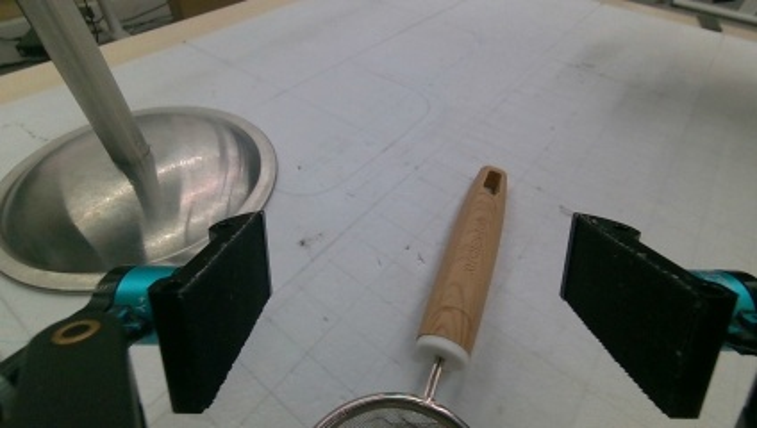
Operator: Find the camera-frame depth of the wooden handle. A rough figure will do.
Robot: Depth: 17 centimeters.
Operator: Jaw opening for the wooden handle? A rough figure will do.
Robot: About 2 centimeters across.
